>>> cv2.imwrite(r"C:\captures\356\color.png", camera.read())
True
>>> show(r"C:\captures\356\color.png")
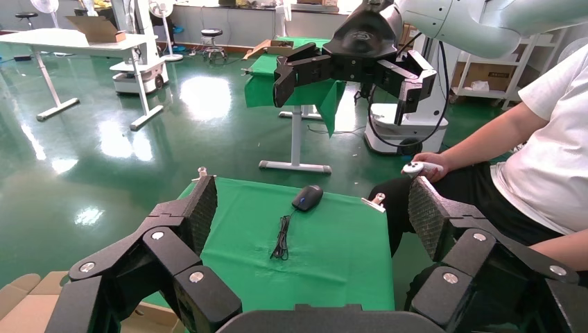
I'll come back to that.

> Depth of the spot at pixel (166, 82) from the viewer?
The spot at pixel (166, 82) sits about 3.55 meters away.
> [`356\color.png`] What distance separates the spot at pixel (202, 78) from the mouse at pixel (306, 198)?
Around 3.40 meters, point to point.
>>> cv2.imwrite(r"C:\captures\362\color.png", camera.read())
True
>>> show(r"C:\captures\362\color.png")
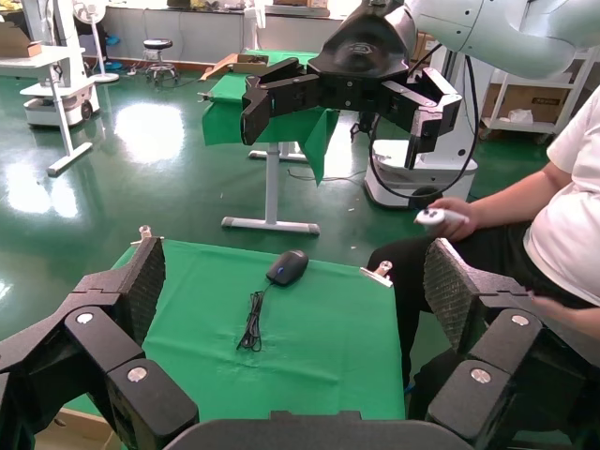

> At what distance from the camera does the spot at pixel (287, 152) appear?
It's about 3.03 meters away.
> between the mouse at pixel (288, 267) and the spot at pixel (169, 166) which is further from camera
The spot at pixel (169, 166), it's more distant.
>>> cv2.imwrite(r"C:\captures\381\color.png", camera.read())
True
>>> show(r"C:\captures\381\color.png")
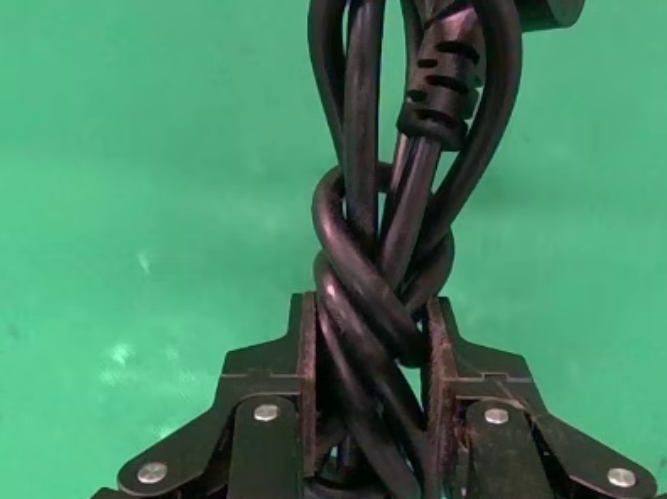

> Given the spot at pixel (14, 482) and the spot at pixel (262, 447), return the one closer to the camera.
It's the spot at pixel (262, 447).
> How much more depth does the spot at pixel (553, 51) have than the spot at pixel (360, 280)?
0.09 meters farther.
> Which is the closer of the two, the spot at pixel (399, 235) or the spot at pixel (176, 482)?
Should be the spot at pixel (176, 482).
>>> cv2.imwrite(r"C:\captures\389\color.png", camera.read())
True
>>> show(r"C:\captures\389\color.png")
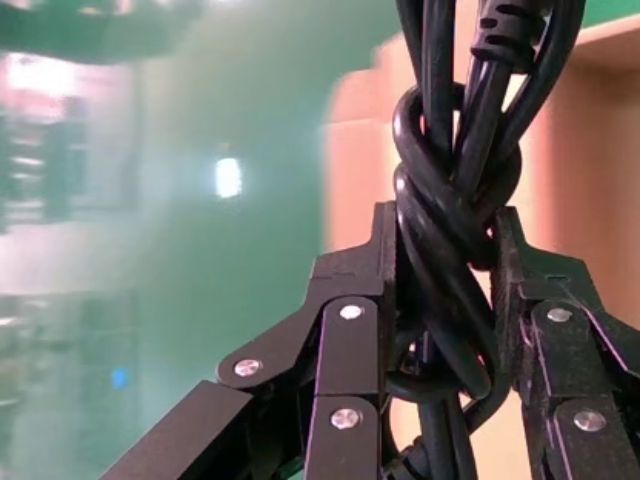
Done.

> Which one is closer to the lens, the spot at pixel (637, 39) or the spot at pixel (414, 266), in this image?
That would be the spot at pixel (414, 266).
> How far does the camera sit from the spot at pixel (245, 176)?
It's roughly 0.57 meters from the lens.
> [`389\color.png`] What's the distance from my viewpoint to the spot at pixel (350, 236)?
Maybe 0.47 meters.
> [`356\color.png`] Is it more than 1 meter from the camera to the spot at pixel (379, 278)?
Nope.
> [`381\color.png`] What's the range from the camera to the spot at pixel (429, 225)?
It's 0.15 meters away.
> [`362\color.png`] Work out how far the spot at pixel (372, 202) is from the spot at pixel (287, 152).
Looks like 0.85 meters.
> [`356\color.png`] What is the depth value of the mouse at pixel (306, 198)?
The camera is 0.83 meters from the mouse at pixel (306, 198).
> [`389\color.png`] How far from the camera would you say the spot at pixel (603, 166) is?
The depth is 0.31 meters.
